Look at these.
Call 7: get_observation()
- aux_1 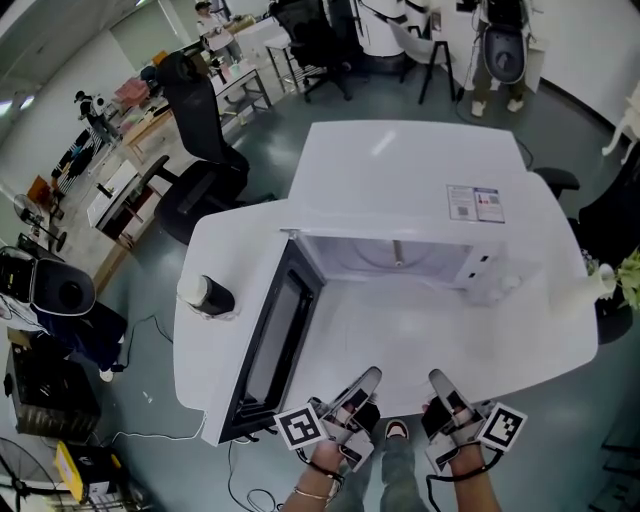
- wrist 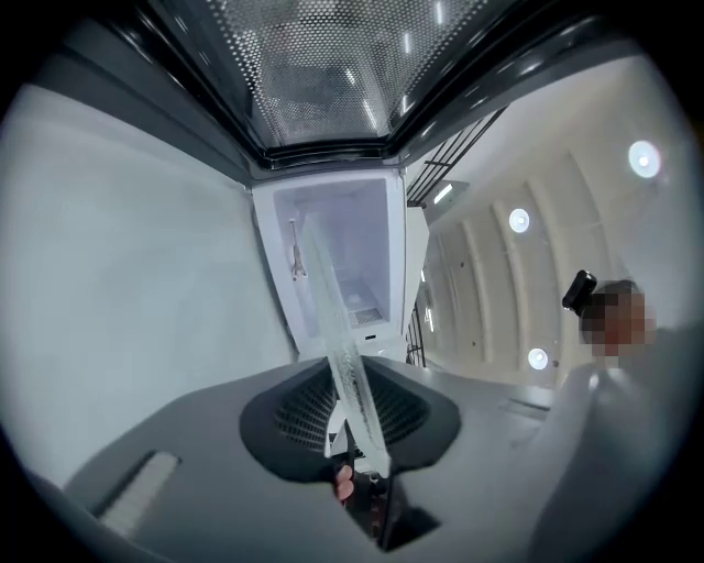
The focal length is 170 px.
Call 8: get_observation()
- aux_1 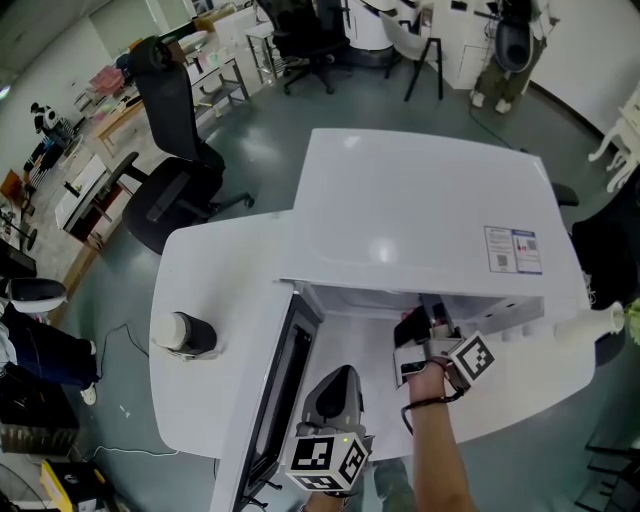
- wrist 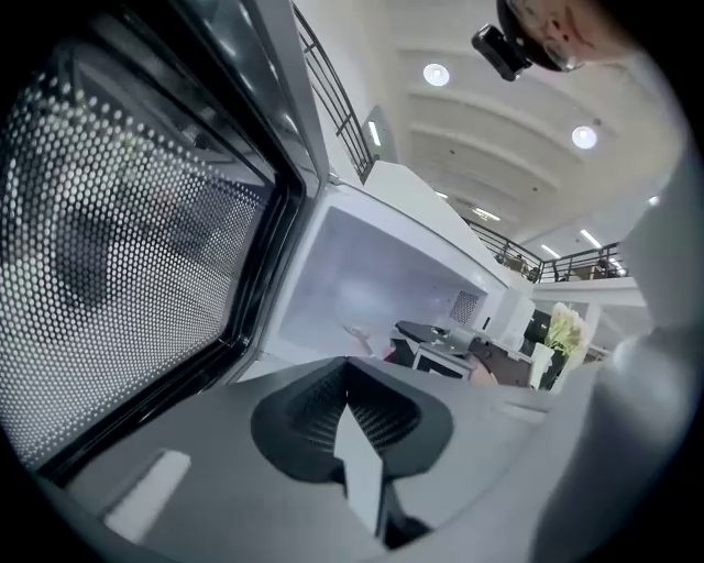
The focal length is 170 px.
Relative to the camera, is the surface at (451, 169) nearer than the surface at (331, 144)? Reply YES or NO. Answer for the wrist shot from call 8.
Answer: NO
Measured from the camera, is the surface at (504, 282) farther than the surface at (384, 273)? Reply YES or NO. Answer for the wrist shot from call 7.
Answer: YES
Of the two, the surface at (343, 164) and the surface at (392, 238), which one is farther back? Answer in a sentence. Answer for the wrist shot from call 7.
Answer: When the surface at (343, 164) and the surface at (392, 238) are compared by camera distance, the farther is the surface at (392, 238).
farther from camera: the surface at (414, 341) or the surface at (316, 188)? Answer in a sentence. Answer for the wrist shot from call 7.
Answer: Measured from the camera, the farther of the surface at (414, 341) and the surface at (316, 188) is the surface at (414, 341).
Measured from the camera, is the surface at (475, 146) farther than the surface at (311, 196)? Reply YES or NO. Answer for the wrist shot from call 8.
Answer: YES
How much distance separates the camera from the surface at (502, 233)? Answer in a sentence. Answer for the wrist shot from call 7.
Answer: Measured from the camera, the surface at (502, 233) is 3832 mm away.
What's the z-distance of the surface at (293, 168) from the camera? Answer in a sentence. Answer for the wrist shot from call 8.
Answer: Relative to the camera, the surface at (293, 168) sits at a depth of 90 mm.
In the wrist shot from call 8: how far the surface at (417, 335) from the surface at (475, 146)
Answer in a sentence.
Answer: Measured in 3D, the distance from the surface at (417, 335) to the surface at (475, 146) is 6218 mm.
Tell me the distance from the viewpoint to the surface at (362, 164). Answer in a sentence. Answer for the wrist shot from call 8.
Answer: The camera sees the surface at (362, 164) at a depth of 3780 mm.
